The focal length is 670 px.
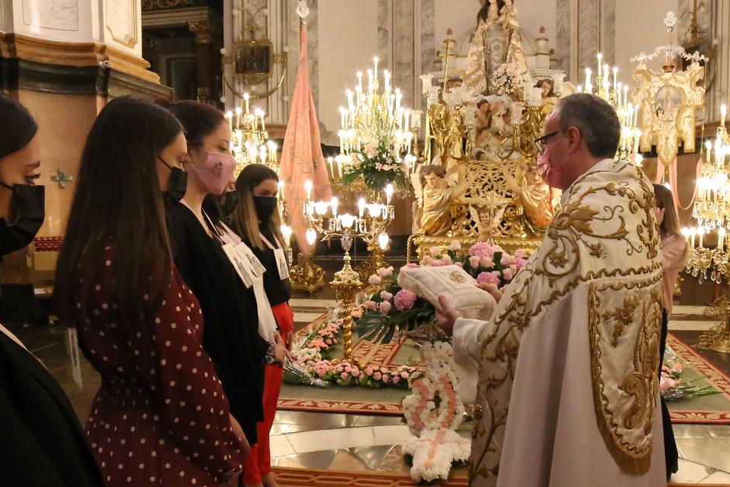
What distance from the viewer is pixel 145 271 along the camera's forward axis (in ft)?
5.40

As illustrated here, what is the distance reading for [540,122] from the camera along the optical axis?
8.22 m

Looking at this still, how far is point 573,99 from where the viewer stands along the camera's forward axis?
201 cm

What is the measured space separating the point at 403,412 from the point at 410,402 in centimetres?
59

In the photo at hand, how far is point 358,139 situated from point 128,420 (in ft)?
26.6

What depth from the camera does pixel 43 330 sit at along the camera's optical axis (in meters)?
8.46

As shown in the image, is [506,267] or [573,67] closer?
[506,267]

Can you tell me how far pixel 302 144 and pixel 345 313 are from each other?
10.5 ft

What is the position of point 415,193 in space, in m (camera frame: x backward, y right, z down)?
(-9.26, 0.73, -0.66)

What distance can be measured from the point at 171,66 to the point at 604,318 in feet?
56.1

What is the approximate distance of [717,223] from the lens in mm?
7708

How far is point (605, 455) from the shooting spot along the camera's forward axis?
5.75ft

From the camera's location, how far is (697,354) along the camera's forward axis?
6731 mm

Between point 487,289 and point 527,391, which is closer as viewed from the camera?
point 527,391

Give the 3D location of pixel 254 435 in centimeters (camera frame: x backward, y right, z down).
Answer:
(-288, -45, 82)

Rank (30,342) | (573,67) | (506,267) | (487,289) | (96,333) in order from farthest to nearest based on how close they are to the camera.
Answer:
(573,67)
(30,342)
(506,267)
(487,289)
(96,333)

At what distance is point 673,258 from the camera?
10.8ft

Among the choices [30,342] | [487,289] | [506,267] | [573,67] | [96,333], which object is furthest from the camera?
[573,67]

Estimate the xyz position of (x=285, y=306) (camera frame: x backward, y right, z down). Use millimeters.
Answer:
(-3996, -444, 380)

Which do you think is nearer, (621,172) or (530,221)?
(621,172)

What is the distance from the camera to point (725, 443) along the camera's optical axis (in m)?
4.35

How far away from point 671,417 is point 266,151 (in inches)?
293

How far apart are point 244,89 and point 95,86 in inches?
195
